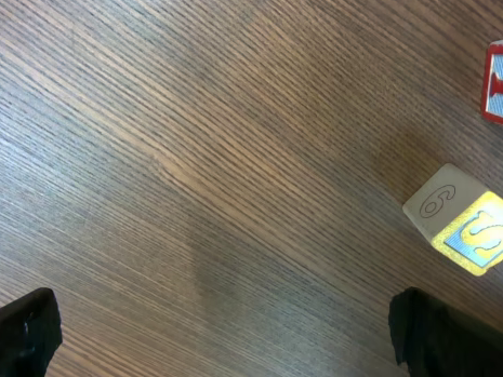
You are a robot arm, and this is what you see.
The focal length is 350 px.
Relative to the end effector, the pale wooden cube located at (470, 224) falls on the right.
The forward offset of the pale wooden cube located at (470, 224) from the gripper's fingertips along the tool axis is 4.3 centimeters.
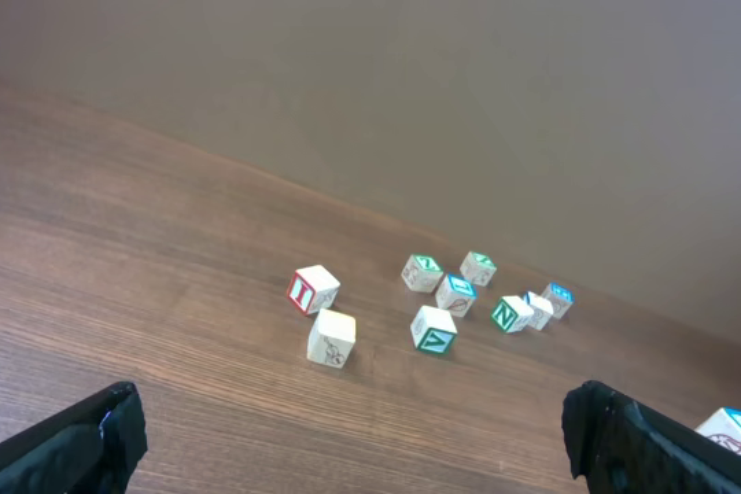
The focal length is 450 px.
Relative to the end effector, the white cube located at (331, 335) falls on the left.
The forward offset of the pale wooden cube located at (435, 334) from the gripper's fingertips along the tool axis is 25.6 centimeters.
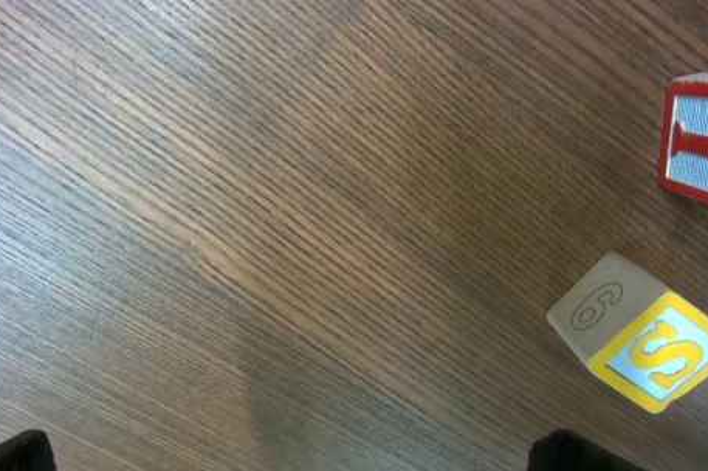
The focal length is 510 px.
Relative to the end effector, the pale wooden cube located at (646, 341) falls on the right.
The forward offset of the pale wooden cube located at (646, 341) from the gripper's fingertips along the tool axis is 4.3 centimeters.
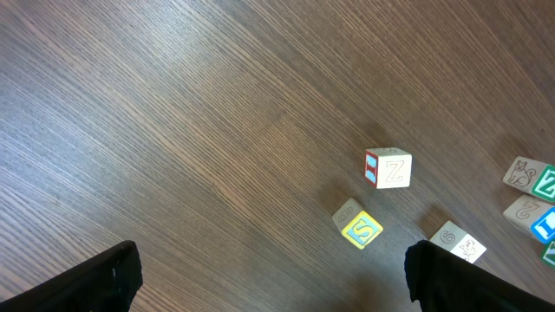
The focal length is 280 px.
Relative to the end effector, the pale wooden cube located at (388, 167) falls on the right.
The forward offset of the pale wooden cube located at (388, 167) from the gripper's fingertips along the tool axis is 14.3 centimeters.
